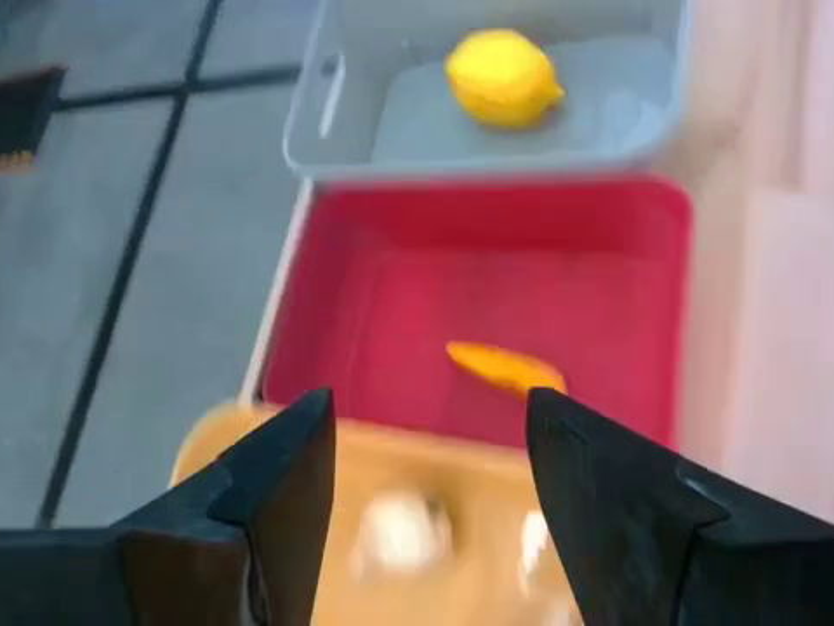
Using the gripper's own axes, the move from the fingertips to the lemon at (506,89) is 2.3 in to the right, 2.7 in up and 9.2 in forward.
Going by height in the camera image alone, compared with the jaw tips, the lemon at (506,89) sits higher.
